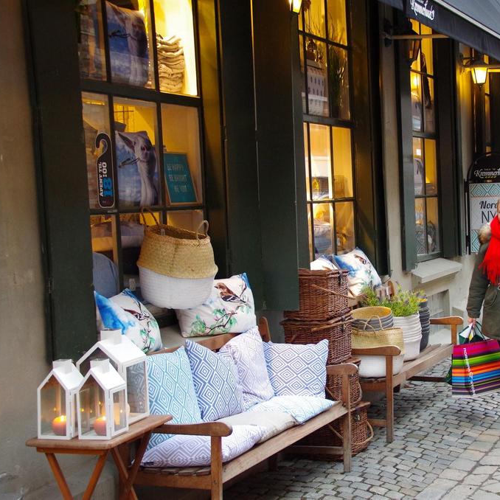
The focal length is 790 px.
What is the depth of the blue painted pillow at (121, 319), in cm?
406.2
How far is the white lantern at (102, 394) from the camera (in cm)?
327.5
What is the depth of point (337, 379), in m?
5.082
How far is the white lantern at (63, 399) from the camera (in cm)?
326.2
